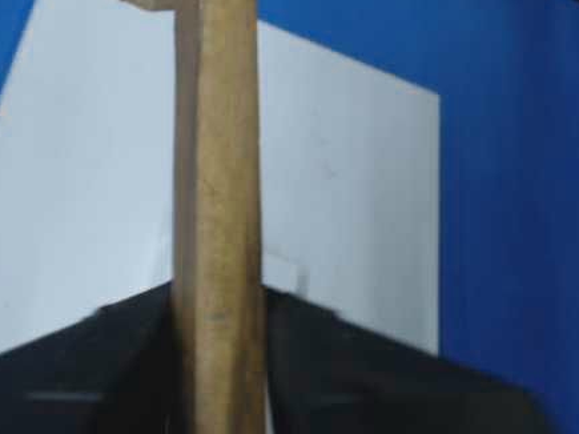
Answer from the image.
Input: From this vantage point, how far off is the white board located at column 60, row 192 (cm)? Digits only.
Output: 35.5
Input: From this vantage point, how far off is the spot at pixel column 497, row 257 (cm)? Digits only.
Output: 44.4
Input: From this vantage point, how far off is the handle located at column 216, row 192 (cm)? Digits only.
Output: 12.7
Input: From this vantage point, how far off is the spot at pixel column 430, row 144 (cm)? Digits only.
Output: 46.2
Input: From this vantage point, how far off is the spot at pixel column 465, row 377 (cm)? Digits only.
Output: 8.4
